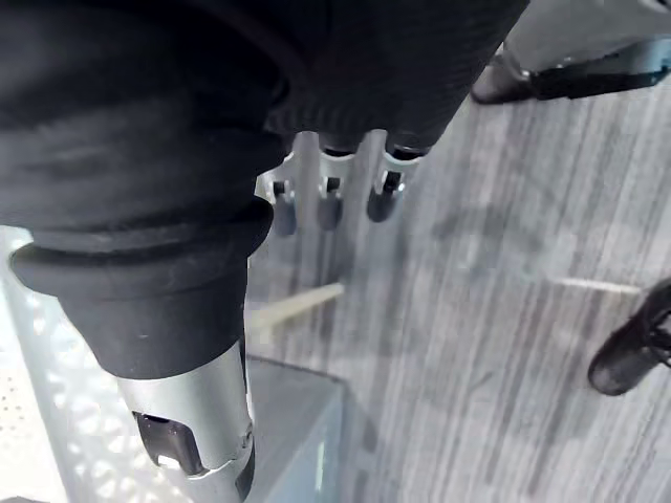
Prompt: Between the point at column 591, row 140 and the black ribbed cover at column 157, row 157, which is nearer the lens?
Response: the black ribbed cover at column 157, row 157

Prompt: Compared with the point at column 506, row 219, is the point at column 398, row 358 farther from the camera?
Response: yes

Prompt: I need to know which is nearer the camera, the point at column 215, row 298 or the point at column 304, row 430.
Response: the point at column 215, row 298

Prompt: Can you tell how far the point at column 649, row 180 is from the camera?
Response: 45.4cm

